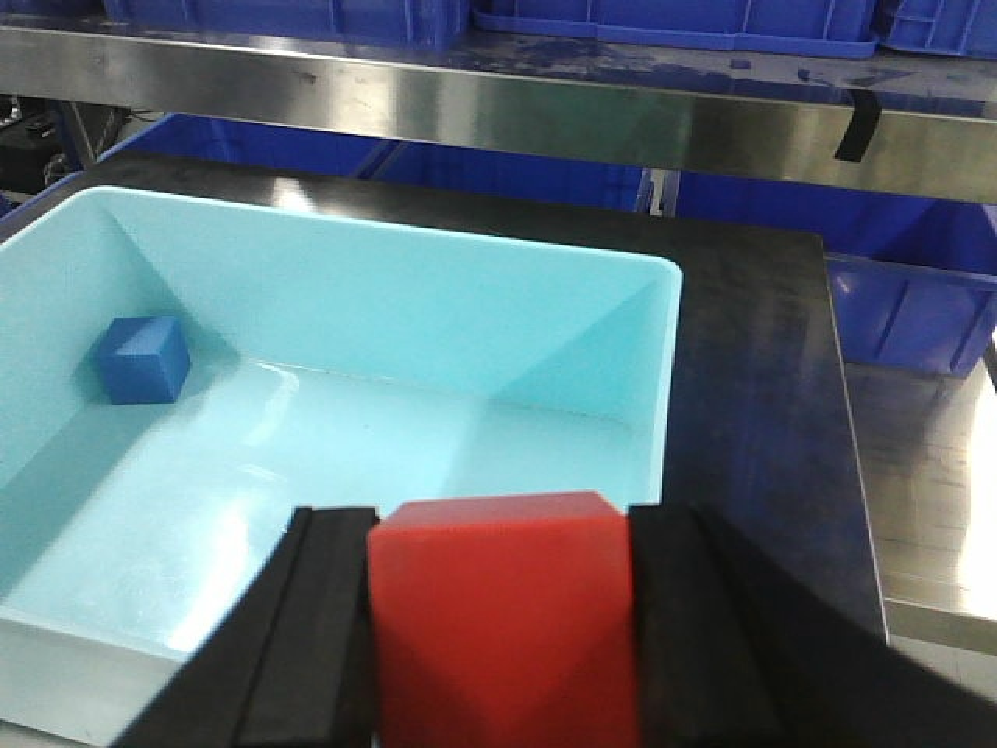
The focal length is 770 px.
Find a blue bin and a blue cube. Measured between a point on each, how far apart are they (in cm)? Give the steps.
Blue bin: at (801, 27), depth ≈ 66.4 cm
Blue cube: at (144, 359), depth ≈ 40.6 cm
Difference across the image ≈ 52.6 cm
Depth difference = 66.4 − 40.6 = 25.8 cm
Straight-line distance = √(difference across the image² + depth difference²) = √(52.6² + 25.8²) = 58.6 cm
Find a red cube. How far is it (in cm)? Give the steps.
Location: (503, 592)
Edge pixels: (375, 630), (632, 619)
Apparent size = √((632 − 375)² + (630 − 619)²) = 257 px
Actual size ≈ 3.1 cm
Distance from the camera = focal length × actual size ÷ apparent size = 770 × 3.1 ÷ 257 = 9.3 cm
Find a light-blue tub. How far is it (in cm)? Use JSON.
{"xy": [382, 365], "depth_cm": 43.7}
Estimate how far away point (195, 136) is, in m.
1.37
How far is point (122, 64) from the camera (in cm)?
64.0
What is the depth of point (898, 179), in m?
0.54
